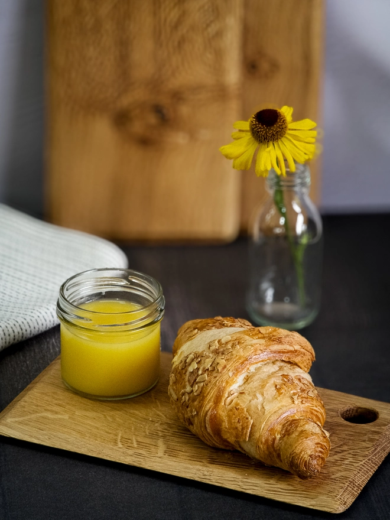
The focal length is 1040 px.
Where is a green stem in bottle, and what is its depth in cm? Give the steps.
Location: (292, 246)
Edges: (276, 175), (304, 304)
Apparent size = sqrt((304 - 276)^2 + (304 - 175)^2) = 132 px
Actual size: about 11.3 cm
Distance from the camera = focal length * actual size / apparent size = 1040 * 11.3 / 132 = 89.0 cm
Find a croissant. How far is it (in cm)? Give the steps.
Location: (250, 393)
Edges: (179, 331), (325, 458)
Apparent size = sqrt((325 - 179)^2 + (458 - 331)^2) = 194 px
Actual size: about 12.3 cm
Distance from the camera = focal length * actual size / apparent size = 1040 * 12.3 / 194 = 65.9 cm
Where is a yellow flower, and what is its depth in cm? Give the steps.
Location: (271, 142)
Edges: (220, 151), (316, 133)
Apparent size = sqrt((316 - 220)^2 + (151 - 133)^2) = 98 px
Actual size: about 6.8 cm
Distance from the camera = focal length * actual size / apparent size = 1040 * 6.8 / 98 = 72.2 cm
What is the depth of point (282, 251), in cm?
93.6
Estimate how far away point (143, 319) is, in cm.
70.9
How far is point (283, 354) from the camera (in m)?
0.680
